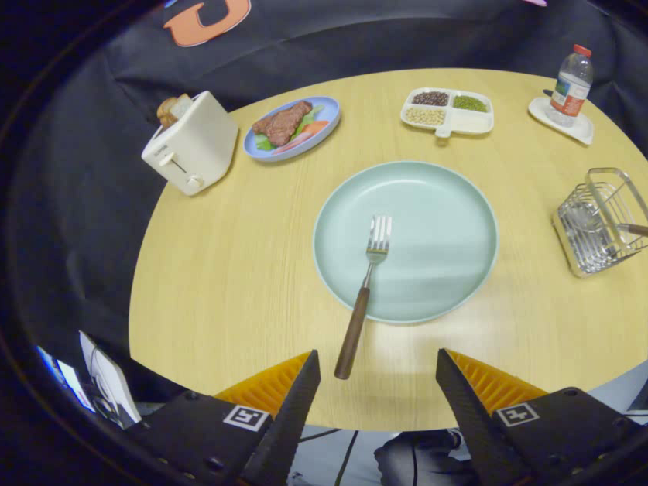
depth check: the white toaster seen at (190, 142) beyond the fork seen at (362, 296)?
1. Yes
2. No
1.
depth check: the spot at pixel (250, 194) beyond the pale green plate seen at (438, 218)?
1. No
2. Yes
2.
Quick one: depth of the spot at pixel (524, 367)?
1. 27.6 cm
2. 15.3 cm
2.
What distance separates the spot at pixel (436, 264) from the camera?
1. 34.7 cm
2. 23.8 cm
2.
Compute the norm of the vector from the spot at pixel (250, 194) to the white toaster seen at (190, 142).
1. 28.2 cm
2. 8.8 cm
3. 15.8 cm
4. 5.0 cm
3.
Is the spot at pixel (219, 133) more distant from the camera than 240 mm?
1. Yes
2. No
1.
